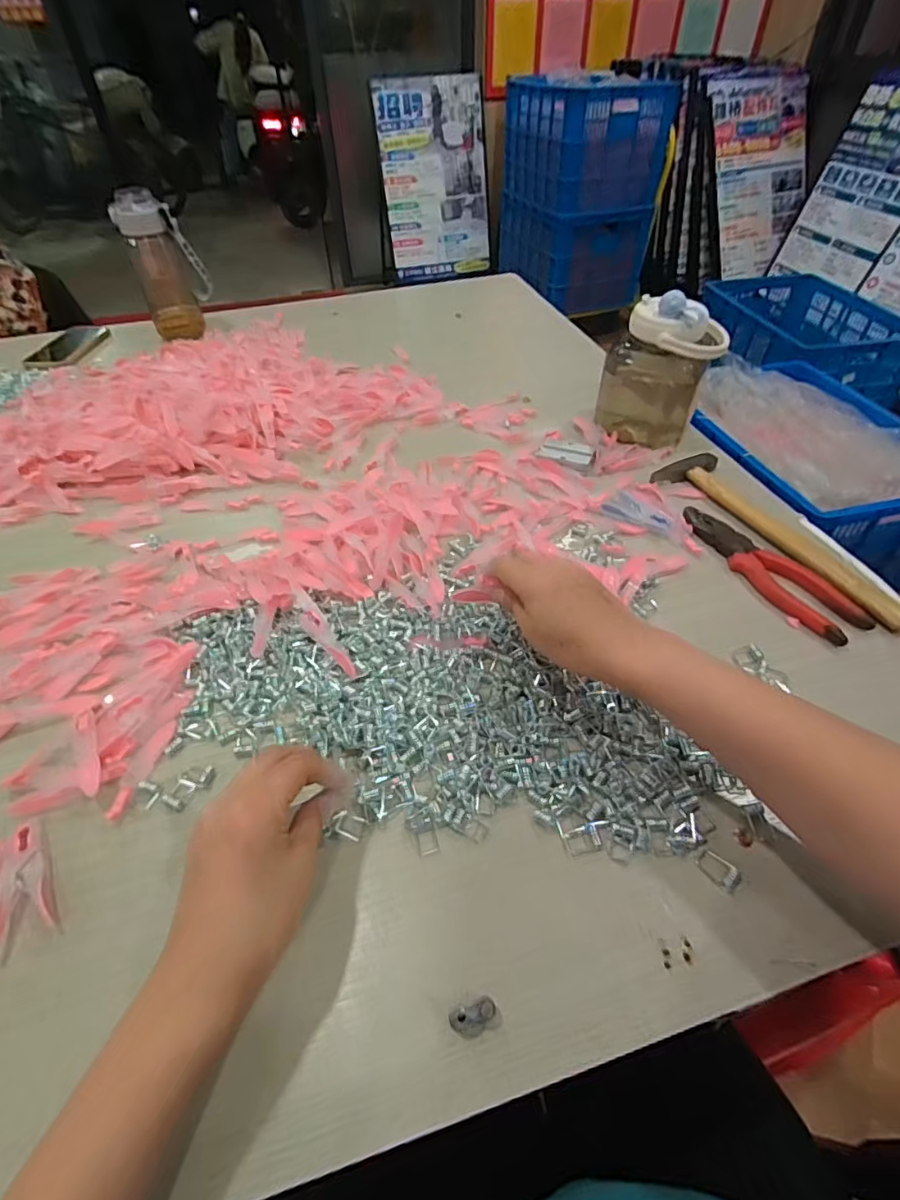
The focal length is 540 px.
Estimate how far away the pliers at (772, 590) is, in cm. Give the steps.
Edge pixels: (691, 507), (862, 630)
Real size across the view ≈ 19.9 cm
Size in the image = √((862 − 691)² + (630 − 507)²) = 211 px
Depth = focal length × real size ÷ size in the image = 540 × 19.9 ÷ 211 = 50.9 cm
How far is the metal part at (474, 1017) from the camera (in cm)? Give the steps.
Edge pixels: (450, 1028), (498, 1008)
Real size across the view ≈ 2.7 cm
Size in the image = √((498 − 450)² + (1028 − 1008)²) = 52 px
Depth = focal length × real size ÷ size in the image = 540 × 2.7 ÷ 52 = 28.0 cm
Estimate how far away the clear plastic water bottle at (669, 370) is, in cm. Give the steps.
Edge pixels: (695, 301), (622, 442)
Real size across the view ≈ 18.9 cm
Size in the image = √((695 − 622)² + (442 − 301)²) = 159 px
Depth = focal length × real size ÷ size in the image = 540 × 18.9 ÷ 159 = 64.2 cm
